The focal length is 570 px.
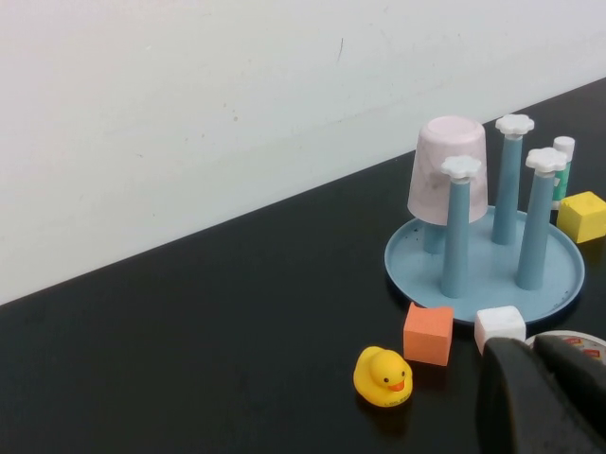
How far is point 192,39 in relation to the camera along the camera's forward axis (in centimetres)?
55.0

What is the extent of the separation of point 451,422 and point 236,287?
0.792ft

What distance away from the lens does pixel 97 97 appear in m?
0.531

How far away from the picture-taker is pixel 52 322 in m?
0.538

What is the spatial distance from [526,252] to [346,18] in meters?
0.312

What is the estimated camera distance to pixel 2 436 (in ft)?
1.419

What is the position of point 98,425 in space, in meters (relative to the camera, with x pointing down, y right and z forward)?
(0.145, -0.155, 0.436)

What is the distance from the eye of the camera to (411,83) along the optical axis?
2.335 ft

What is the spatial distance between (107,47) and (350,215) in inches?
12.02

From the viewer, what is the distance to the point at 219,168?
24.79 inches

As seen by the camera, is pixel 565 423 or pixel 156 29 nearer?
pixel 565 423

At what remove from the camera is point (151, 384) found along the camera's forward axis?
46.6 cm

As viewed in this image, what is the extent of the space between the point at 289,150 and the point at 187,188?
4.95 inches

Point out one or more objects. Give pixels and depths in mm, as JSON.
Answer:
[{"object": "cup", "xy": [431, 170], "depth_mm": 495}]

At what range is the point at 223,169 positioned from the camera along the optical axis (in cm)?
63.3

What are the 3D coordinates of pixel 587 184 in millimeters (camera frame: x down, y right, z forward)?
(-53, 314, 646)

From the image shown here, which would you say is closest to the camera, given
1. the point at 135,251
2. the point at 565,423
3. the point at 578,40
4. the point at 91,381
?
the point at 565,423

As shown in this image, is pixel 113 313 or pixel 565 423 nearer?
pixel 565 423
